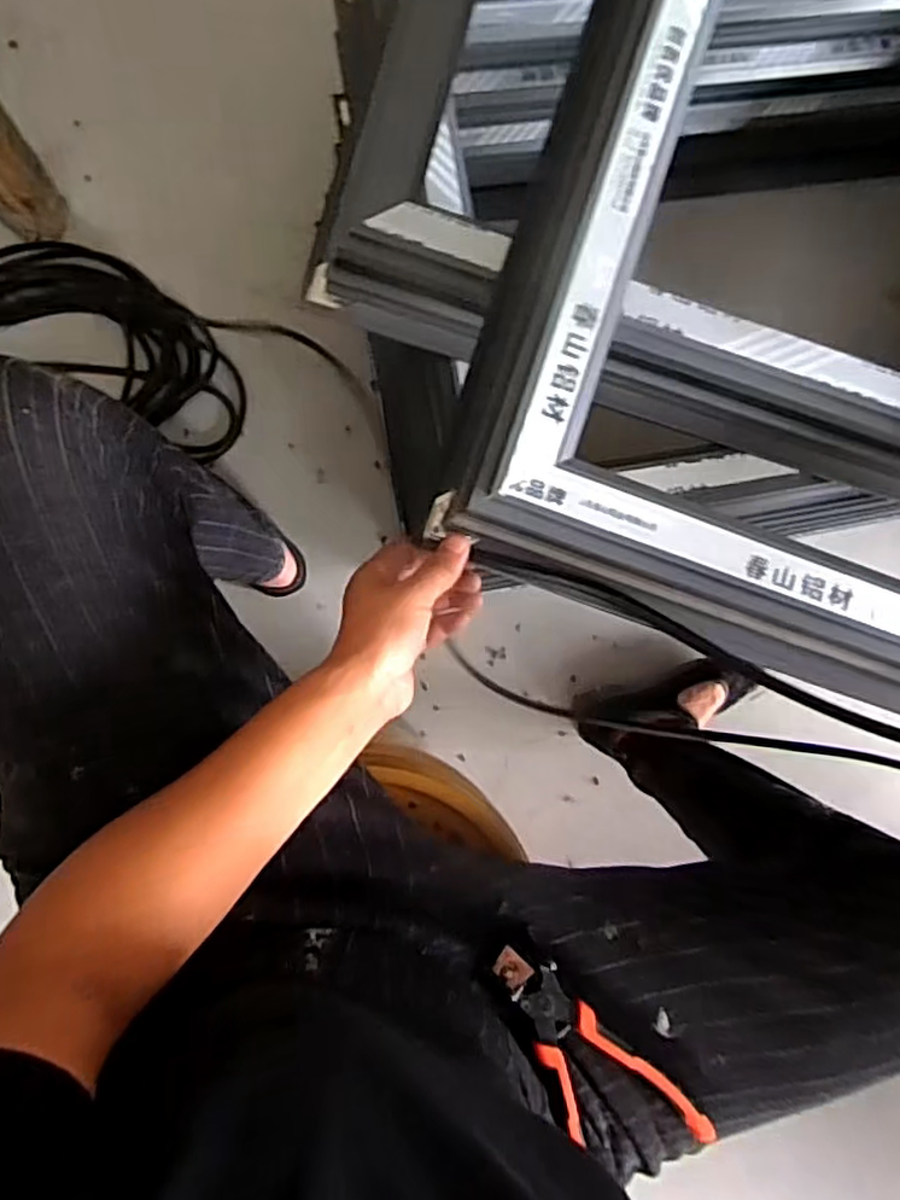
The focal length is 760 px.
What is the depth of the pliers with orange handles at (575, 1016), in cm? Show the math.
Edges: (504, 945), (706, 1146)
Actual size ~ 17.6 cm
Size in pixels = sqrt((706 - 504)**2 + (1146 - 945)**2) = 285 px
Depth = focal length * actual size / size in pixels = 760 * 17.6 / 285 = 46.9 cm
